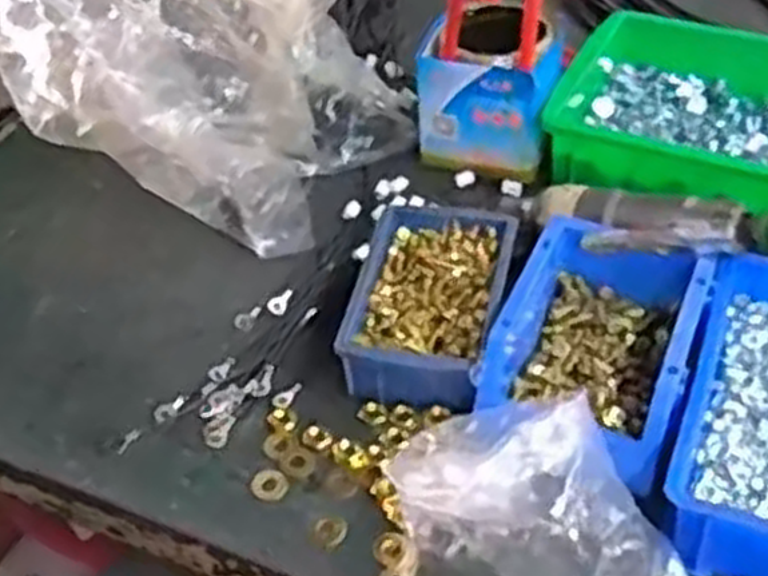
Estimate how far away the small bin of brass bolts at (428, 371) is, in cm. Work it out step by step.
Edge pixels: (453, 206), (394, 404)
Real size ≈ 13.8 cm
Size in the image = √((453 - 394)² + (404 - 206)²) = 207 px
Focal length ≈ 1030 px
Depth = focal length · real size / size in the image = 1030 · 13.8 / 207 = 68.7 cm
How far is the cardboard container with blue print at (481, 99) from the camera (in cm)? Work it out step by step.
Edge pixels: (546, 37), (521, 181)
Real size ≈ 11.6 cm
Size in the image = √((546 - 521)² + (181 - 37)²) = 146 px
Depth = focal length · real size / size in the image = 1030 · 11.6 / 146 = 81.8 cm
